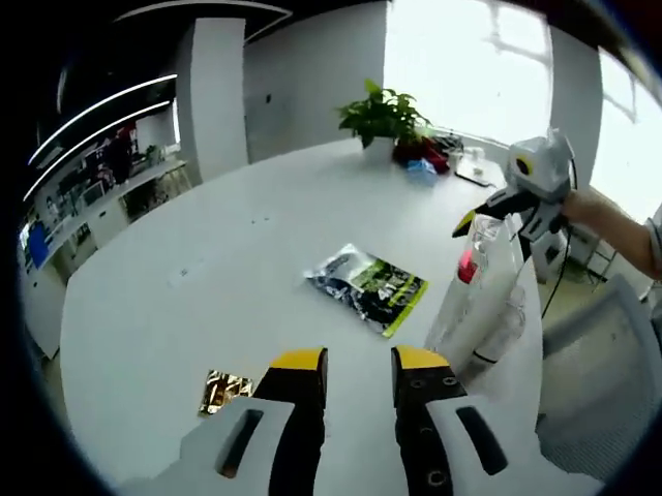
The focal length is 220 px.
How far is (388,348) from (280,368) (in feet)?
0.609

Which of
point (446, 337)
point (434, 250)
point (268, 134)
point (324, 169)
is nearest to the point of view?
point (446, 337)

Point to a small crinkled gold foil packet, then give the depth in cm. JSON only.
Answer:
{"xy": [227, 391], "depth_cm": 17.9}

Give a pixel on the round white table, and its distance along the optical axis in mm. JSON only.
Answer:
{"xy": [207, 238], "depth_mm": 414}

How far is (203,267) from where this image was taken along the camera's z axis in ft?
1.113

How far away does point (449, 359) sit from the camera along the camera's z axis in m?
0.143

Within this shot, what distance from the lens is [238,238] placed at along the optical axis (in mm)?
413

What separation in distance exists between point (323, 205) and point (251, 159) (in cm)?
313.6

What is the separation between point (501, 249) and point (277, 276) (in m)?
0.304

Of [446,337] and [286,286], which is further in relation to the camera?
[286,286]

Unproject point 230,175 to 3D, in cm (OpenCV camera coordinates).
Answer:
(-53.7, -34.9, 80.4)

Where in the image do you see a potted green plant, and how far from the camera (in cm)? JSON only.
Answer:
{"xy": [383, 114], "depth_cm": 74.6}

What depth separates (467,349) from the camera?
5.14 inches

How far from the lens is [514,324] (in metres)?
0.123

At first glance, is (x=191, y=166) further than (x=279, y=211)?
Yes

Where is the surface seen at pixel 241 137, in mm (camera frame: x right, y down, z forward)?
(-1398, -1466, 2204)

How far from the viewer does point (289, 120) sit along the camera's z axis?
95.17 inches

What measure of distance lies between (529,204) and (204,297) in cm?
48.7

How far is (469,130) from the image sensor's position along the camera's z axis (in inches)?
66.18

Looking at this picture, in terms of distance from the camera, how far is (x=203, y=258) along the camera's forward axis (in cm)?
35.7
